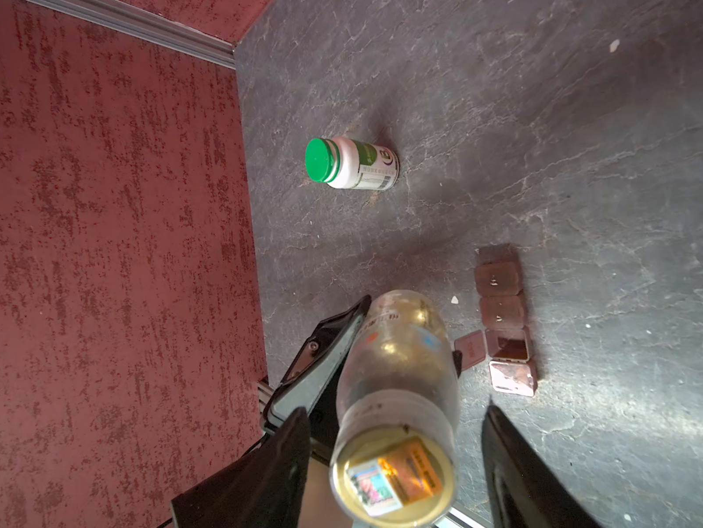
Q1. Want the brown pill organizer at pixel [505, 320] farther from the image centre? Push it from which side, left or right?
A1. left

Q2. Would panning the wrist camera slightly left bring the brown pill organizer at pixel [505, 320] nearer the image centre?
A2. no

